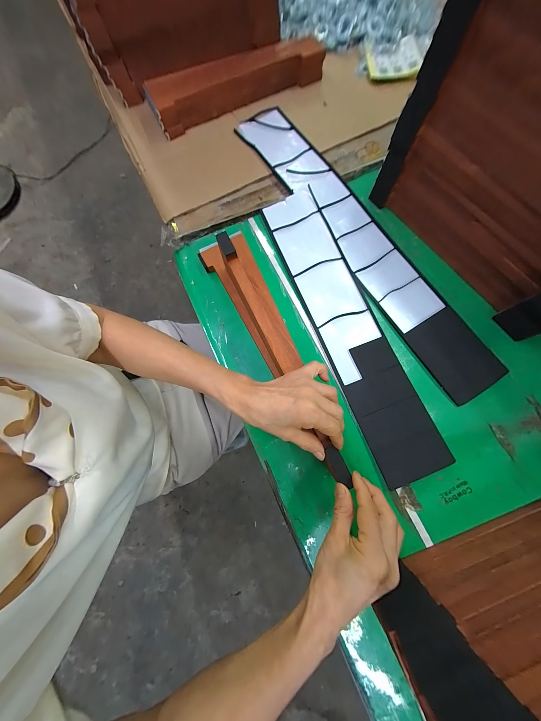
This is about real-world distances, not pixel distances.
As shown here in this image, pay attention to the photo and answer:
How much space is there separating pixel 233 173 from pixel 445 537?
66.5 cm

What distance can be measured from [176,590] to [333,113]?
4.927ft

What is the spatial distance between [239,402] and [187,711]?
0.842ft

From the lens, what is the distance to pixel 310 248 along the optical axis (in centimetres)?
39.3

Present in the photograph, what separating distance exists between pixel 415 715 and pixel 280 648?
22.7 cm

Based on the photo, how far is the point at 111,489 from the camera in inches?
7.66

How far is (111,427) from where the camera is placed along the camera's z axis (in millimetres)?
212

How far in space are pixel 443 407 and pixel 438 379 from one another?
0.041m

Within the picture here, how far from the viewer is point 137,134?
0.459 m

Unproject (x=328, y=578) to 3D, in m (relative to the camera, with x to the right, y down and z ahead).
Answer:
(0.051, 0.190, 0.201)

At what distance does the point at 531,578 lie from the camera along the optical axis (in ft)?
0.715

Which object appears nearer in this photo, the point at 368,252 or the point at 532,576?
the point at 532,576

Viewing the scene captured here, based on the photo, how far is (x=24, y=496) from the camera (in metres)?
0.169

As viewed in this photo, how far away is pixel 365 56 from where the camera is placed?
491 millimetres

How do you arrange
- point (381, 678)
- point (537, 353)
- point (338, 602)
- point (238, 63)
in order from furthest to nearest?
1. point (238, 63)
2. point (537, 353)
3. point (381, 678)
4. point (338, 602)

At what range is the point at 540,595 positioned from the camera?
20.3 cm

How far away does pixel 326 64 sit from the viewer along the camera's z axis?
1.579ft

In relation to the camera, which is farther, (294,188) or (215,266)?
(294,188)

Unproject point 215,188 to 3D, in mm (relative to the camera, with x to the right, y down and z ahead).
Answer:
(-106, -332, 443)

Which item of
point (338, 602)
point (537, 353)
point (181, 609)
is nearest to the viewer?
point (338, 602)

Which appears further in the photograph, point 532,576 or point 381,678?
point 381,678

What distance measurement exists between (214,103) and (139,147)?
0.169 meters

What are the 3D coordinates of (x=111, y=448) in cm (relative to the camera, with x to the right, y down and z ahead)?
(-14.1, 7.8, 20.6)
